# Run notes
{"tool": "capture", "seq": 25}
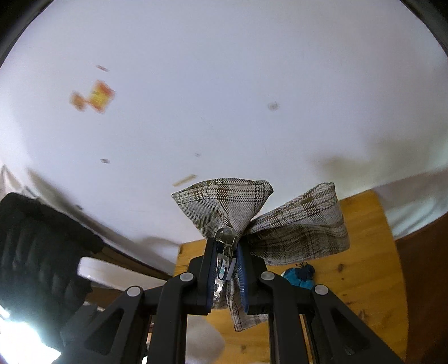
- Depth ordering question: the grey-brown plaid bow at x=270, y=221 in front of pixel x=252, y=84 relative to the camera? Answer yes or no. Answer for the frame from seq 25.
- yes
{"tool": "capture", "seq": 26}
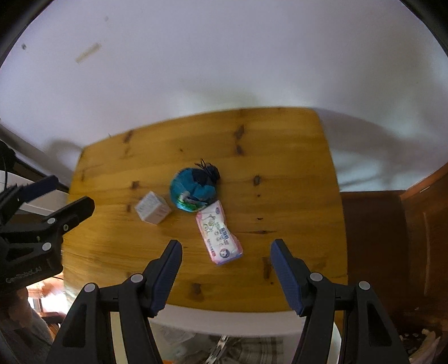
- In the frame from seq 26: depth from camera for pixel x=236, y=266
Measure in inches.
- about 9.2 in
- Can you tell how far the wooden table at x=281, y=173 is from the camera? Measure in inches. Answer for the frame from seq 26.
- about 10.2 in
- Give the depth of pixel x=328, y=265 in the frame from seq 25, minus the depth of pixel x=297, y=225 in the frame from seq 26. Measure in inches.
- 2.1 in
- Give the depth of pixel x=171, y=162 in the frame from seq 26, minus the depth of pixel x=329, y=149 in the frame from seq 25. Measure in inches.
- 2.8 in
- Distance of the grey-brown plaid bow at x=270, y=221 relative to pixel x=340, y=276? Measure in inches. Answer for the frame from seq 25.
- about 11.7 in
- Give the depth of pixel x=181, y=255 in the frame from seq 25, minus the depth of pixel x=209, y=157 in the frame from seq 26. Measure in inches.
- 9.7 in
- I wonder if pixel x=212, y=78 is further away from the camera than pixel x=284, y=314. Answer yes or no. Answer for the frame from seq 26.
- yes
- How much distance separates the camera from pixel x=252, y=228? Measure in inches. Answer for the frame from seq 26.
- about 9.7 in
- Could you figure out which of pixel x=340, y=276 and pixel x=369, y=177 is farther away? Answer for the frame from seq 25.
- pixel x=369, y=177
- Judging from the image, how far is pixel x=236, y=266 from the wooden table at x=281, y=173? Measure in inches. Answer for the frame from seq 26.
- about 6.1 in
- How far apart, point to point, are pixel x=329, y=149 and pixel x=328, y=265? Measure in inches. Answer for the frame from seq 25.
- about 9.1 in
